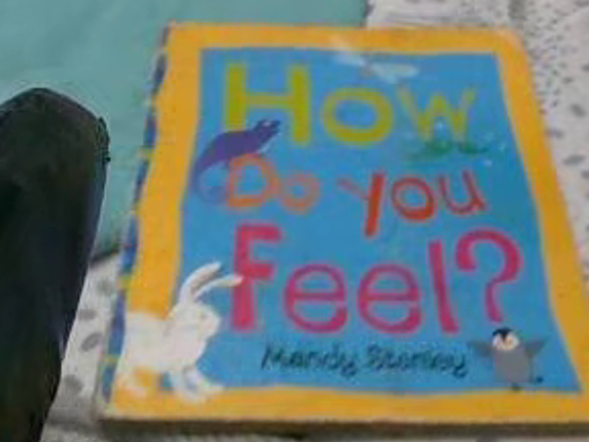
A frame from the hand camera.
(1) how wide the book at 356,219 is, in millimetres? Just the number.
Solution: 168
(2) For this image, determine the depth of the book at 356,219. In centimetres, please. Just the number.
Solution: 32.2
